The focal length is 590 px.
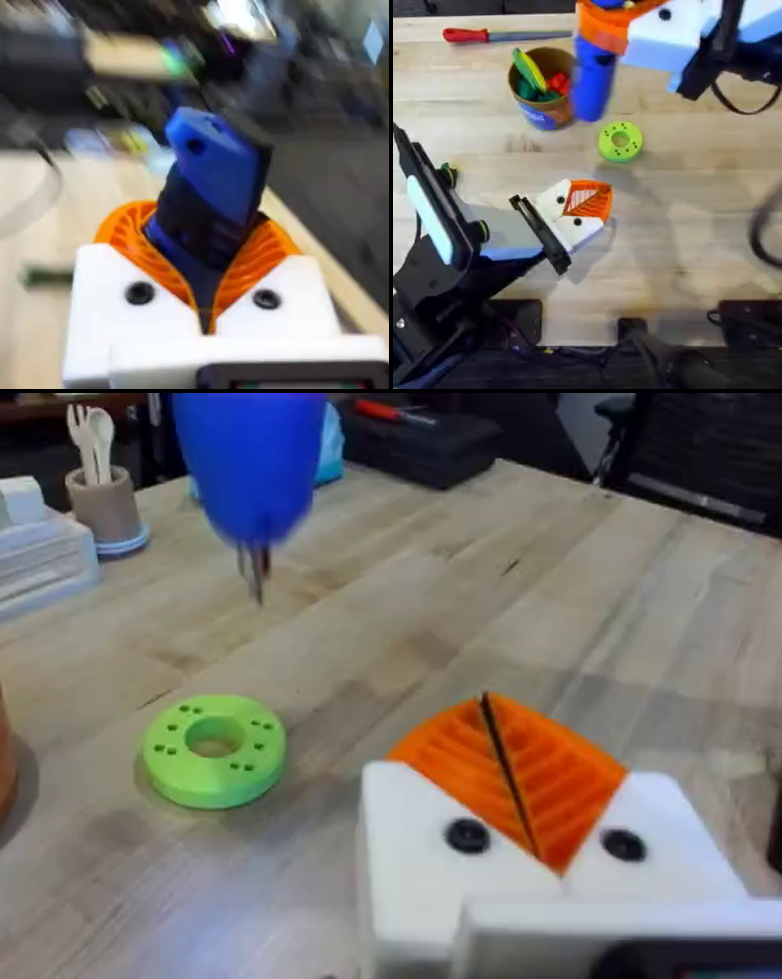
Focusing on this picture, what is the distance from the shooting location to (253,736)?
37.1 centimetres

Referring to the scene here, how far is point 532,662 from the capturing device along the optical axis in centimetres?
51.4

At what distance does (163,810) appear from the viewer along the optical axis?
337mm

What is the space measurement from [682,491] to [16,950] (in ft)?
6.003

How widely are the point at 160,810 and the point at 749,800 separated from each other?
38.1 centimetres

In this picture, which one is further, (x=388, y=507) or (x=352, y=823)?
(x=388, y=507)

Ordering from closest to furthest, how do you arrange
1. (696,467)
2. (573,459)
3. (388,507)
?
(388,507) → (696,467) → (573,459)

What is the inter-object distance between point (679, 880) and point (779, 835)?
330 mm

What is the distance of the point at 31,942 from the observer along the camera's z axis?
10.50 inches

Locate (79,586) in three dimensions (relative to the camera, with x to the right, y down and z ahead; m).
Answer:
(-0.276, -0.089, 0.502)

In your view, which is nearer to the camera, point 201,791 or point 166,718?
point 201,791

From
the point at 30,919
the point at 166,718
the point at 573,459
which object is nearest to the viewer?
the point at 30,919

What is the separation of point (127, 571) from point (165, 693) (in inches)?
7.49

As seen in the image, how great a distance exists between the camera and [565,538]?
0.733 meters

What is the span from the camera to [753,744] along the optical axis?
470mm

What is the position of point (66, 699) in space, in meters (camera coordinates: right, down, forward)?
(-0.228, 0.010, 0.397)

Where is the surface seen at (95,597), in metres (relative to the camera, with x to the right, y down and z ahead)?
(-0.261, -0.078, 0.502)

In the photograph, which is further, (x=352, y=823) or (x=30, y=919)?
(x=352, y=823)

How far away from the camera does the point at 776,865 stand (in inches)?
14.74

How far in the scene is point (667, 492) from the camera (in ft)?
5.608

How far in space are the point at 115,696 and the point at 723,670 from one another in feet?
1.652

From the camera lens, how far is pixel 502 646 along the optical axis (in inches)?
20.81

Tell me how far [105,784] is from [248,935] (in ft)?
0.440
